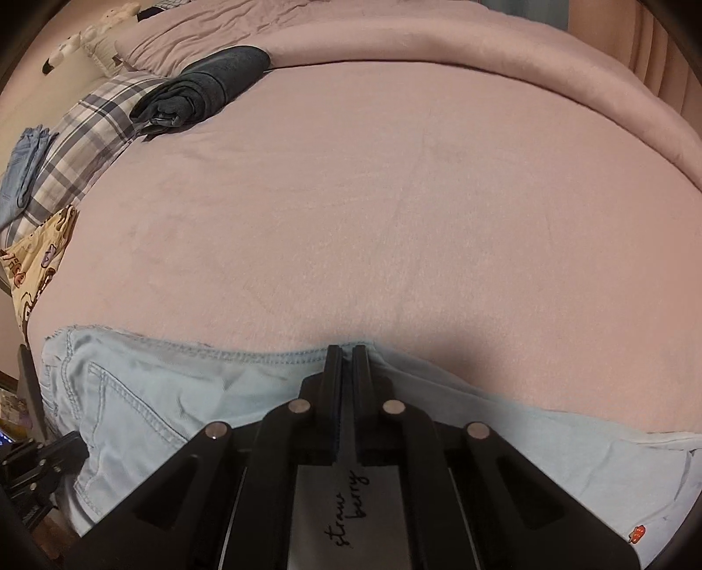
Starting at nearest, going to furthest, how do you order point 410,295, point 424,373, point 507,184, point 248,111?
point 424,373 → point 410,295 → point 507,184 → point 248,111

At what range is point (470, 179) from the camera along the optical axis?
0.540 feet

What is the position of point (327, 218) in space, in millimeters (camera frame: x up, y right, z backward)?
(42, -14, -161)

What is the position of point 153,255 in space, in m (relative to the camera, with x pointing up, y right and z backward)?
(0.025, -0.158, -0.172)

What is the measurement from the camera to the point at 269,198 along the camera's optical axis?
0.587 feet

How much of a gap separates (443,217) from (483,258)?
35 mm

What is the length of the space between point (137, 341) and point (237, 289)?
3.39 inches

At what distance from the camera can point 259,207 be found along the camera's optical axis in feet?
0.58

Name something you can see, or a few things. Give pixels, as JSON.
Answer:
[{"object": "rolled pink duvet", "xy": [483, 48]}]

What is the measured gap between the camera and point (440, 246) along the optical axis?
14.1 centimetres

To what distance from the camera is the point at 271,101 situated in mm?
286

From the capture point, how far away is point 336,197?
170mm

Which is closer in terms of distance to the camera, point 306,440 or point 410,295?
point 306,440

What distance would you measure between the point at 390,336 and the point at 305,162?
152 mm

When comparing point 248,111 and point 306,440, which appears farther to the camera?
point 248,111

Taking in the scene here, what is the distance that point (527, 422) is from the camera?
8.9cm

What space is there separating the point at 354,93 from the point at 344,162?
0.505 ft

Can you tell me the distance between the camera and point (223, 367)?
120mm
